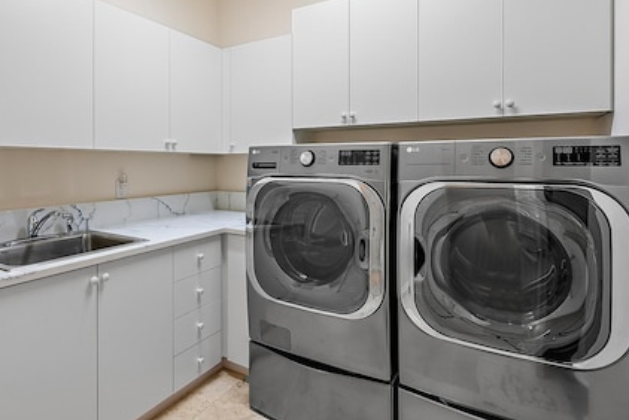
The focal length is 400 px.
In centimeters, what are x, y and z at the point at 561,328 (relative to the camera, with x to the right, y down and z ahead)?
(84, 40, 157)

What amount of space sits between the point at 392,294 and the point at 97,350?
51.2 inches

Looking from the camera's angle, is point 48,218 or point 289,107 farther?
point 289,107

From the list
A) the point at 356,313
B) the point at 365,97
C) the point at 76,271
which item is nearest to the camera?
the point at 76,271

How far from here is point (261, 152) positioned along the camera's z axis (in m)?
2.10

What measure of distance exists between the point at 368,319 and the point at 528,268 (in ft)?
2.16

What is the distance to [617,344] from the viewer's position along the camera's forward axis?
4.89 ft

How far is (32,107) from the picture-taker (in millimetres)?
1606

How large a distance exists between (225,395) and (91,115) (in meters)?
1.70

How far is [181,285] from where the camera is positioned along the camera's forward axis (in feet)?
7.02

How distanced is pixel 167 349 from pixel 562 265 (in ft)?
5.86

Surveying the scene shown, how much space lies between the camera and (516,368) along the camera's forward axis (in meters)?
1.64

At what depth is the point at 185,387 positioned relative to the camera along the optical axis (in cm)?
227

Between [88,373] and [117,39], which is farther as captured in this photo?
[117,39]

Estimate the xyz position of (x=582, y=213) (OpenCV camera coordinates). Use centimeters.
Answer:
(89, 0, 150)

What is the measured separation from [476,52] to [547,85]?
1.13 feet

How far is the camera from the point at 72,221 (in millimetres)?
2115

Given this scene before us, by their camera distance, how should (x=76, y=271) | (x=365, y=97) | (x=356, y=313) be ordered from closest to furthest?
(x=76, y=271) < (x=356, y=313) < (x=365, y=97)

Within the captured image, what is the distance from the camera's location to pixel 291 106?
257cm

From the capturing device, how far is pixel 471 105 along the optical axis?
6.78ft

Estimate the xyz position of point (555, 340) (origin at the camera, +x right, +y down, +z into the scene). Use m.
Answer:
(0.82, 0.44, 1.58)

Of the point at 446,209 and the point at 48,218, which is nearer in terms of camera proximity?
the point at 446,209

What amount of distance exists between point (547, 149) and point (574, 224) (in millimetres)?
269
